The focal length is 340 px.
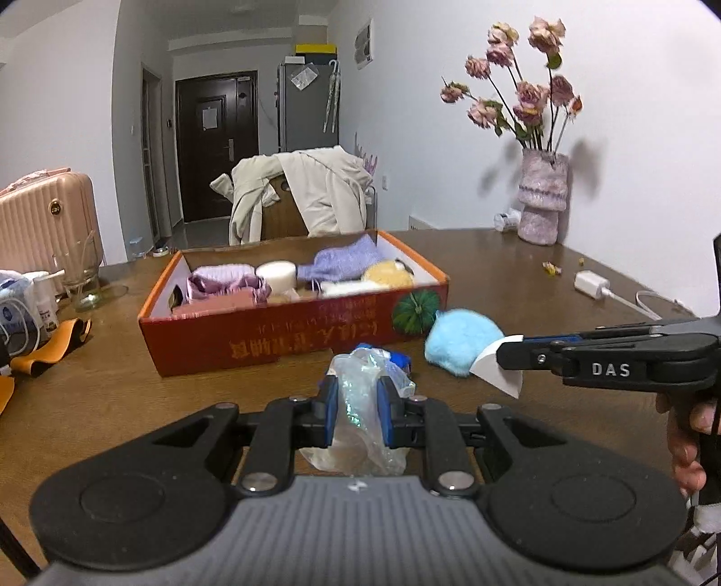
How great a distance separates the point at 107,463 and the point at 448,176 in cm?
144.7

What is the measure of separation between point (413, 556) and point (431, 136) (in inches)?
62.61

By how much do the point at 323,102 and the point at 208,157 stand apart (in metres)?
2.232

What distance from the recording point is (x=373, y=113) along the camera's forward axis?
2.015m

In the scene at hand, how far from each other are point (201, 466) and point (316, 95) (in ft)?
10.715

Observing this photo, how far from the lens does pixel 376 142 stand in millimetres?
2049

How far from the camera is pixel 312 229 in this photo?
121.6 centimetres

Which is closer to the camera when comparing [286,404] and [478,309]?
[286,404]

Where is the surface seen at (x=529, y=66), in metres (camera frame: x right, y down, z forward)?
(0.493, -0.682, 0.708)

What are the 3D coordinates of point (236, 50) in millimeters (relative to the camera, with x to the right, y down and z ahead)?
(-1697, -3468, 3463)

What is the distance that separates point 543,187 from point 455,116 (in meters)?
0.663

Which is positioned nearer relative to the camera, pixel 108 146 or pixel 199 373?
pixel 199 373

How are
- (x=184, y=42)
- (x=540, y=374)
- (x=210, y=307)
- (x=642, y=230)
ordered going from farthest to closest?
(x=184, y=42), (x=642, y=230), (x=210, y=307), (x=540, y=374)

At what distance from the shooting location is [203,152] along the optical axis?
4001 mm

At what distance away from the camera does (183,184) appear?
409.7 centimetres

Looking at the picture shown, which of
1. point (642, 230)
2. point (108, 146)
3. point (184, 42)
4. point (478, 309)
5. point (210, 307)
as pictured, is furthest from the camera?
point (184, 42)

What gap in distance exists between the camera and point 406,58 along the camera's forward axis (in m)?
1.424

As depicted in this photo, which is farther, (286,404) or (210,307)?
(210,307)

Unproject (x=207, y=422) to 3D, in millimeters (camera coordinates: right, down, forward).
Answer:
(-44, 35, 86)

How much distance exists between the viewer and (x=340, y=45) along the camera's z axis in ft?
8.070

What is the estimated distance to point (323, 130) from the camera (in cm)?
284.7

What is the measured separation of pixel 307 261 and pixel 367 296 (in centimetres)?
22.6

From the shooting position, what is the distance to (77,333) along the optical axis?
0.354 meters
